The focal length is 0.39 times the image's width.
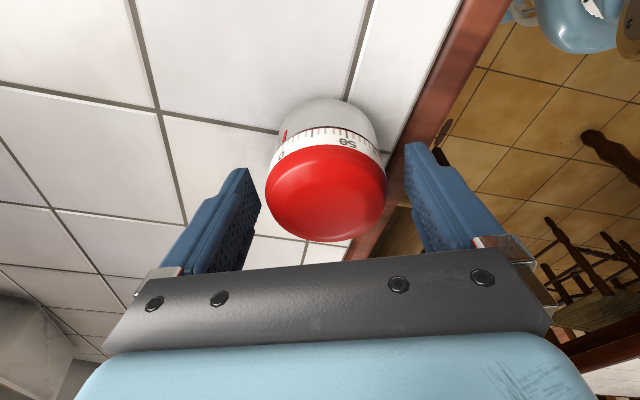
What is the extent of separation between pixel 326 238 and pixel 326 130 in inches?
2.19

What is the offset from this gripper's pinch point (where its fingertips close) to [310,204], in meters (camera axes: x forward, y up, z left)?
(-0.031, -0.015, 0.009)

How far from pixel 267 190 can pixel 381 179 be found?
5.4 cm

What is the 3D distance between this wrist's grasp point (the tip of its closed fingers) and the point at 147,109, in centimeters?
11.5

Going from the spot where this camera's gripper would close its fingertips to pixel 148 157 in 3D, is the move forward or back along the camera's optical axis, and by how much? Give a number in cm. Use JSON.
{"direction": "forward", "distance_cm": 2.8}

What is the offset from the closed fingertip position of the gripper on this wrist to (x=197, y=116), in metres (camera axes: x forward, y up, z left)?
(0.007, 0.037, 0.079)

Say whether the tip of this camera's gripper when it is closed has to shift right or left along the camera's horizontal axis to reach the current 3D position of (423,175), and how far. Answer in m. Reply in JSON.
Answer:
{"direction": "right", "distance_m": 0.040}

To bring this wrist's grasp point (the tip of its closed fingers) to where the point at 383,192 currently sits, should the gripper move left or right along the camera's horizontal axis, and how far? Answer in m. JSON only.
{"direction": "right", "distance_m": 0.025}

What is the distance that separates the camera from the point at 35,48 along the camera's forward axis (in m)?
0.13

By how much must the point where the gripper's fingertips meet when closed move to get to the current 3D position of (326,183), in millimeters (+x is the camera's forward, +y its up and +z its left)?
(-40, -6, 1)

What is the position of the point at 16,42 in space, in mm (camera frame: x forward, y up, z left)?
(133, 79, 153)

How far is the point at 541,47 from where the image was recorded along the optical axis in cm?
89.0

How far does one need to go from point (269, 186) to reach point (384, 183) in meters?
0.05

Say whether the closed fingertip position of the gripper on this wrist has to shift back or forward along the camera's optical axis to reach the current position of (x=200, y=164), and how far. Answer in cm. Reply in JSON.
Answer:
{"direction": "forward", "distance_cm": 3.1}

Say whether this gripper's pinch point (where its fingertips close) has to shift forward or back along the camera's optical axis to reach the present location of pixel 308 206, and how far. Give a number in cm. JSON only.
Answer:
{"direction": "back", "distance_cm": 3.0}

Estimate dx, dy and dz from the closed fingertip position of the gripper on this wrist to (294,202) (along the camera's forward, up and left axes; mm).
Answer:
(-32, -14, 16)

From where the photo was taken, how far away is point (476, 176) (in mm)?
1278

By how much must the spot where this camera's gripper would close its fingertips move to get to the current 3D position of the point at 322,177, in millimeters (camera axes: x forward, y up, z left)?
(-41, -4, 3)

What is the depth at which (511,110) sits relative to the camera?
1045 millimetres

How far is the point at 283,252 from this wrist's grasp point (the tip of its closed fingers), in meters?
0.13
